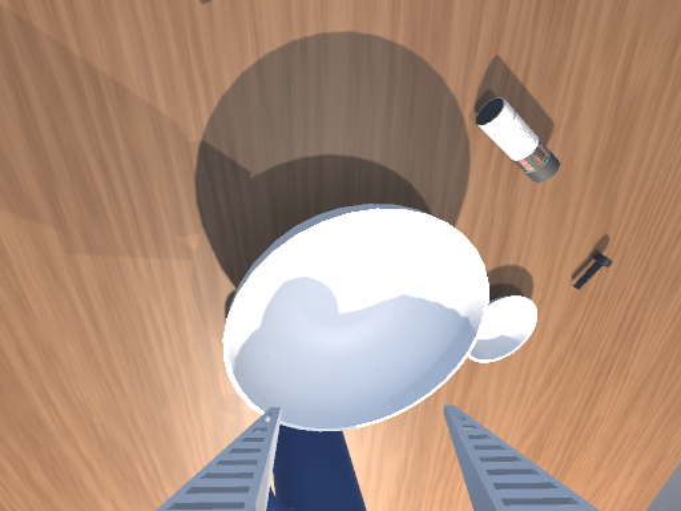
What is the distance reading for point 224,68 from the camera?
0.655 feet

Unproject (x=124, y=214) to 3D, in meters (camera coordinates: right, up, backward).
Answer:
(-0.129, 0.024, -0.221)

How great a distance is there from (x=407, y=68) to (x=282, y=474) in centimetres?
30.2

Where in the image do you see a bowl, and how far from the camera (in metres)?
(355, 317), 0.300 metres

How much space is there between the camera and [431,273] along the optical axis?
0.918 ft

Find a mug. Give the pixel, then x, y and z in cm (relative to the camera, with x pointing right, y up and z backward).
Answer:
(313, 473), at (-2.0, -16.2, -27.7)

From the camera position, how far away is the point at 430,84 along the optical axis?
23.2 centimetres

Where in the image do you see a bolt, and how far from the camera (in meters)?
[593, 268], 0.340 meters

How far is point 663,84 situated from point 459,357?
0.253m

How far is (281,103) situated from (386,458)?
380 mm

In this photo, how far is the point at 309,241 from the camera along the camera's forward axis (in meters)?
0.249

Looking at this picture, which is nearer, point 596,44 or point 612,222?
point 596,44

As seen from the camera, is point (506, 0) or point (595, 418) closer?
point (506, 0)

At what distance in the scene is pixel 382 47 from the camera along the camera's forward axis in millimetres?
215

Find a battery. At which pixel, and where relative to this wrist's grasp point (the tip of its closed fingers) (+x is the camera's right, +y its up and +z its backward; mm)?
[518, 140], offset (106, 145, -74)

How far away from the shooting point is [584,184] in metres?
0.302

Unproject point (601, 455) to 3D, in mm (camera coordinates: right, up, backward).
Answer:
(392, -300, -557)

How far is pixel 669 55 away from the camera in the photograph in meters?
0.266

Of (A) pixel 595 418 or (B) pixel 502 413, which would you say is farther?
(A) pixel 595 418

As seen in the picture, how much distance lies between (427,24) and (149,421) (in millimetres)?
348

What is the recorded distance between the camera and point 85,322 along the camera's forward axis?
0.247 metres
